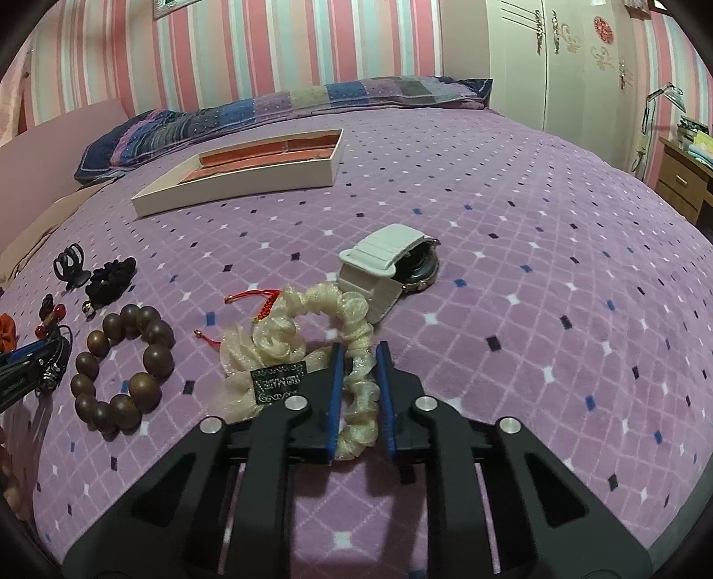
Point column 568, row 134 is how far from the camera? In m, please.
1.132 meters.
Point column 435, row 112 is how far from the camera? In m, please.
0.874 meters.
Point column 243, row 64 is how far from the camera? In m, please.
1.226 meters.
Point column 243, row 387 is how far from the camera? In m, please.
0.101 meters.
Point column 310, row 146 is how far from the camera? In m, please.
0.495 meters.
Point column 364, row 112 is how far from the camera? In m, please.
0.925 meters.
